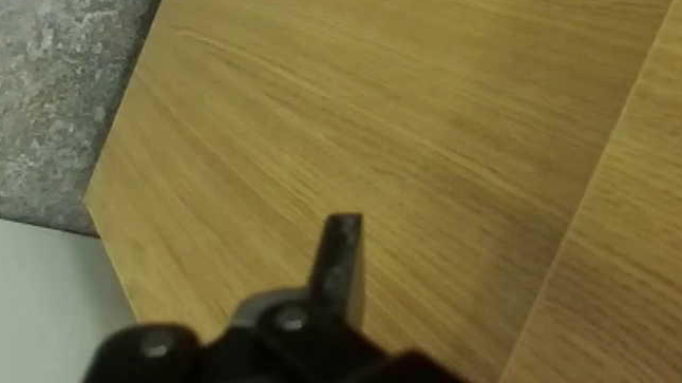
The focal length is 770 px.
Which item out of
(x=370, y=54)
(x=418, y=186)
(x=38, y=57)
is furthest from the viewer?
(x=38, y=57)

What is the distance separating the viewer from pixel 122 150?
700 mm

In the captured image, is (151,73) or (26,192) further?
(26,192)

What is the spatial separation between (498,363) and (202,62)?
0.395 m

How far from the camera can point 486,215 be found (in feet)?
0.946

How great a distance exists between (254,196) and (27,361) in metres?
0.252

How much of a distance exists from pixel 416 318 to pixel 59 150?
655 millimetres

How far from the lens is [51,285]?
73.1cm

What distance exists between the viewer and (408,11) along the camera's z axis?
0.369m

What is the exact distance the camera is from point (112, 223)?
0.663 meters

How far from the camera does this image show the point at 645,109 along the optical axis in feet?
0.739

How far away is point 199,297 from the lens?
480 mm

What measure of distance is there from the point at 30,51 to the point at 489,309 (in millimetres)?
681

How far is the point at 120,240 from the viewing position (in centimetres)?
63.5

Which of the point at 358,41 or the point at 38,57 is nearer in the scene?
the point at 358,41

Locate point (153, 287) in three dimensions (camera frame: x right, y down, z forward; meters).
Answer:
(-0.125, 0.064, 0.544)

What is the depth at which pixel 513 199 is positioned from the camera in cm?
27.8

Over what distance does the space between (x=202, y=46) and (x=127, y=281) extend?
184 mm

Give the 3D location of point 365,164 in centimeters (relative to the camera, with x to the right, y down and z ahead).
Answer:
(1.2, -1.3, 36.7)

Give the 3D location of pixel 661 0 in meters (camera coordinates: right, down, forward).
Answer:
(0.106, -0.063, 0.243)

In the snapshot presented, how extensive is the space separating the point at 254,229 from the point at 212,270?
48mm

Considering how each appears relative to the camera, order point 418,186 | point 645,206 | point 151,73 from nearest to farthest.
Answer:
point 645,206
point 418,186
point 151,73

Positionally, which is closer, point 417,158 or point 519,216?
point 519,216
